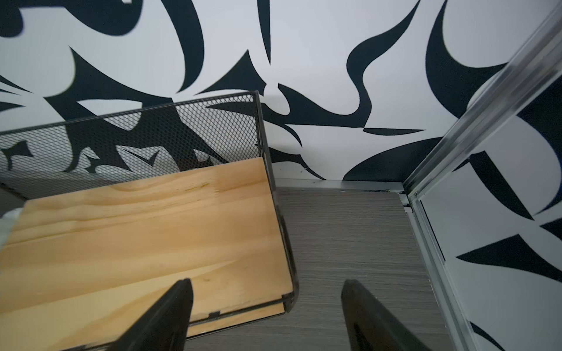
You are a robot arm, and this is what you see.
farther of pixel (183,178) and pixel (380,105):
pixel (380,105)
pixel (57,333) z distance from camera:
161 mm
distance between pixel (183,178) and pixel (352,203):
321 mm
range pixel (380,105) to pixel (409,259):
248 mm
